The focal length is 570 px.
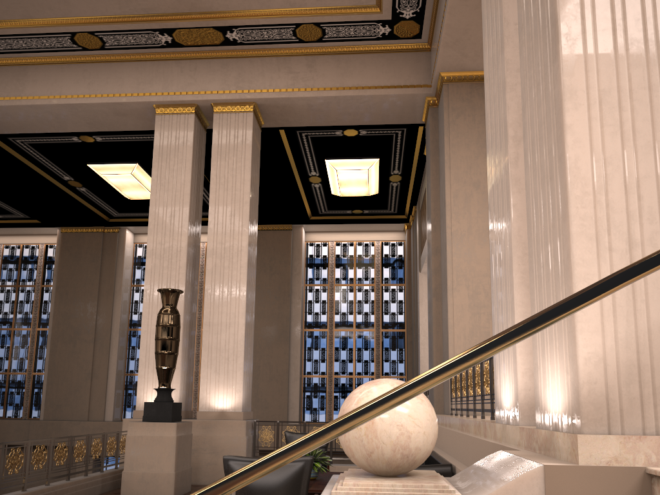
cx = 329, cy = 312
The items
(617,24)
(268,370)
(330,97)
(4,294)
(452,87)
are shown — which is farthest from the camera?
(4,294)

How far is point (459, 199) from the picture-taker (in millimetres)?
8532

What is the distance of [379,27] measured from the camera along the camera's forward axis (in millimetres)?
9152

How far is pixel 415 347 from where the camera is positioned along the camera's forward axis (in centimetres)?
1484

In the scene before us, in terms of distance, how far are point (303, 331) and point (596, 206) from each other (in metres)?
14.2

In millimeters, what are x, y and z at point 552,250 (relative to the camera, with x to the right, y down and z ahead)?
(1099, -308, 2810)

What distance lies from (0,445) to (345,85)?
24.2 ft

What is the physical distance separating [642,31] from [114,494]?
7502 millimetres

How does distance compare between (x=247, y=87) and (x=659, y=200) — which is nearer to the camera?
(x=659, y=200)

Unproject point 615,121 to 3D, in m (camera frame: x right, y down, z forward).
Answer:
(1.32, -0.88, 2.62)

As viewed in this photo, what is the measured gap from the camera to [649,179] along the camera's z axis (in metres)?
2.56

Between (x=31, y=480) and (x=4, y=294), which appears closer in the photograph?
(x=31, y=480)

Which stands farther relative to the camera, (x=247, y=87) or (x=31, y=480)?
(x=31, y=480)

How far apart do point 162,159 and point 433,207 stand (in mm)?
4708

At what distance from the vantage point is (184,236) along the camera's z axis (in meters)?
9.53

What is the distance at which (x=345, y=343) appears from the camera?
16422mm

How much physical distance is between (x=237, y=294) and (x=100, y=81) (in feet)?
14.9

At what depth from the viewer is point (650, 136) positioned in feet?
8.51

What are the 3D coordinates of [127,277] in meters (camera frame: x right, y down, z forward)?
(-6.05, -1.05, 16.95)

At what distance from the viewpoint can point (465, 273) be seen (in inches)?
328

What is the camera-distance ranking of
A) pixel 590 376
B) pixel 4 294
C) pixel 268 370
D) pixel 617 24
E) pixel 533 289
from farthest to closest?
1. pixel 4 294
2. pixel 268 370
3. pixel 533 289
4. pixel 617 24
5. pixel 590 376

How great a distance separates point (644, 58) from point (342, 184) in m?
10.8

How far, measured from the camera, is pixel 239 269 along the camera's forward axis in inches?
369
